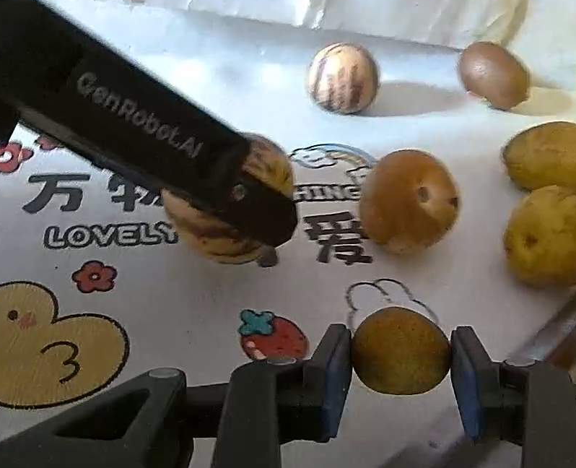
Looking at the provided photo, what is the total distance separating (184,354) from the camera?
0.655 feet

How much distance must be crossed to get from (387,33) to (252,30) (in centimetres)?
10.7

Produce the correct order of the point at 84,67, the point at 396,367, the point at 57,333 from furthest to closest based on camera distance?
1. the point at 57,333
2. the point at 396,367
3. the point at 84,67

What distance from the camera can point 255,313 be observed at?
0.722ft

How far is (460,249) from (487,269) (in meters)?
0.018

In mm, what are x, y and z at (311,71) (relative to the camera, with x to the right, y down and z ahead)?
(14, -108, 351)

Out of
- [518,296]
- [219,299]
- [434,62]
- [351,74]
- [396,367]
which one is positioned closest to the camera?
[396,367]

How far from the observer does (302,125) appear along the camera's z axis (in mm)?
342

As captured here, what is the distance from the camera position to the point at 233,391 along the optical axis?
0.288ft

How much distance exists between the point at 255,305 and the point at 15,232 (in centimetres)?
11.9

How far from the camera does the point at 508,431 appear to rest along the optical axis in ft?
0.309

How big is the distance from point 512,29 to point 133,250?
0.383 metres

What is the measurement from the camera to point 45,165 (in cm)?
26.8

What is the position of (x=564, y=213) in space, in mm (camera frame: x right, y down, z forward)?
(125, -9, 224)

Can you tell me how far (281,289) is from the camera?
0.233 m

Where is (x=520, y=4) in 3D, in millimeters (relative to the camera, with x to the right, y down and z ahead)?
(199, -204, 415)

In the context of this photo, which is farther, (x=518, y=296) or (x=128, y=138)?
(x=518, y=296)

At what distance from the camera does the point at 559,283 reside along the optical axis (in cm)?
23.2

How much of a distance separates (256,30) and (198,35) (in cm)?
4.4

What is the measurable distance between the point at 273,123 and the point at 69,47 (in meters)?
0.245

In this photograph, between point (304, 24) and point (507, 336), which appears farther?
point (304, 24)

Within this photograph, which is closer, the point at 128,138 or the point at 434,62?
the point at 128,138

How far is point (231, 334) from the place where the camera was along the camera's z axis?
0.210m
